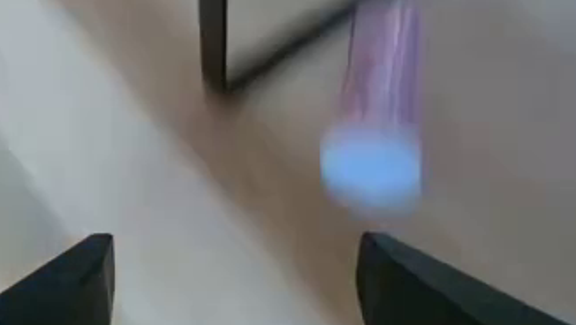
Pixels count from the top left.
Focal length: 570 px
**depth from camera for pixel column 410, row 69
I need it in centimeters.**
20.2 cm

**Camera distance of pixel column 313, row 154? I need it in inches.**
7.1 in

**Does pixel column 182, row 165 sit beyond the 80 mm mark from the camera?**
yes

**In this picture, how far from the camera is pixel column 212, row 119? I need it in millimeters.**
184 mm

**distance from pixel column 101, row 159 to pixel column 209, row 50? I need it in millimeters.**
49 mm

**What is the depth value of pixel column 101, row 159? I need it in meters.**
0.172 m

